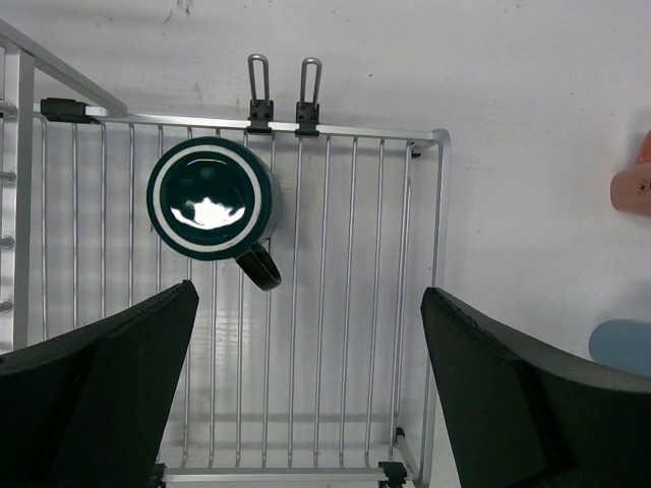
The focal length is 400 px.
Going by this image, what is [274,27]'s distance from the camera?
379 millimetres

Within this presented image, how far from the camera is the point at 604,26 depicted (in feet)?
1.334

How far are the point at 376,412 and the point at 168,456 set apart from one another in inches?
8.54

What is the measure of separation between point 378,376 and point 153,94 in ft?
1.170

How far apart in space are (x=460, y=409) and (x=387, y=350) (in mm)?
309

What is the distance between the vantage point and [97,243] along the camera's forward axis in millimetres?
378

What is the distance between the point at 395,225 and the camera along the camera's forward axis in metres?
0.403

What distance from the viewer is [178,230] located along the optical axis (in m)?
0.256

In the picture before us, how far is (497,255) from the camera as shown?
41.4 cm

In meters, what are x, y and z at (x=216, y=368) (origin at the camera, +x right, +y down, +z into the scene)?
(-0.108, 0.122, 0.397)

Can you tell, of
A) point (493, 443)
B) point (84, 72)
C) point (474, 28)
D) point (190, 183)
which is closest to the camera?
point (493, 443)

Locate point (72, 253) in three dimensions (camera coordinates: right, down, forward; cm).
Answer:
(-24.0, 0.7, 37.6)

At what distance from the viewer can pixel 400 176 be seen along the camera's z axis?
39.9 centimetres

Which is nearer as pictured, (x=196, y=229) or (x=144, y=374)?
(x=144, y=374)

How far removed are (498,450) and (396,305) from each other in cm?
32.4

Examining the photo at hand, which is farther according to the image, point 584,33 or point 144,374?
point 584,33

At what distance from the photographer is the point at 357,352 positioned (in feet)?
1.339

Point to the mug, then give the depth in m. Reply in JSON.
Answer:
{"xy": [211, 198], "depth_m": 0.257}
